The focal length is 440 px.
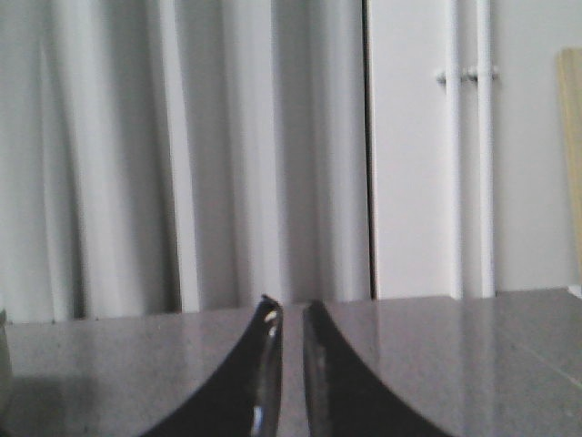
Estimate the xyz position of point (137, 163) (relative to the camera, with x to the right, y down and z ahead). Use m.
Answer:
(-0.249, -0.072, 0.709)

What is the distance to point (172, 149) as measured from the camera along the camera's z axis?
0.719m

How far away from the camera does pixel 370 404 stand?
6.8cm

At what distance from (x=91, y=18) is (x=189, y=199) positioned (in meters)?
0.304

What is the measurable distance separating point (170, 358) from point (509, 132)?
0.609 metres

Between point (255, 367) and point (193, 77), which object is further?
point (193, 77)

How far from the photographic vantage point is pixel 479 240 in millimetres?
733

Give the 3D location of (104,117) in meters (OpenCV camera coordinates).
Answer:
(-0.293, -0.140, 0.690)

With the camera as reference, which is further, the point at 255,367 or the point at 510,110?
the point at 510,110

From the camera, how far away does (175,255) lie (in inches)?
28.37

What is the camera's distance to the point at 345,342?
89 millimetres

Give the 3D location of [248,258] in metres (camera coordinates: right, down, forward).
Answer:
(-0.076, 0.082, 0.739)

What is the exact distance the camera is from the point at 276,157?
0.730 m

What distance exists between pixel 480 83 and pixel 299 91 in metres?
0.287

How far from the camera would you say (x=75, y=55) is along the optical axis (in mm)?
689

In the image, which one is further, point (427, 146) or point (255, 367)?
point (427, 146)

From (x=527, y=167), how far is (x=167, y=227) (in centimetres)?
59.0

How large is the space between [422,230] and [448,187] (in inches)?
3.30

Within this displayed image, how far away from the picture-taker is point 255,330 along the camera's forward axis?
0.312 ft

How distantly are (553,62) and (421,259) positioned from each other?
37.8cm

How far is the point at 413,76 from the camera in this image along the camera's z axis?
73.6 cm
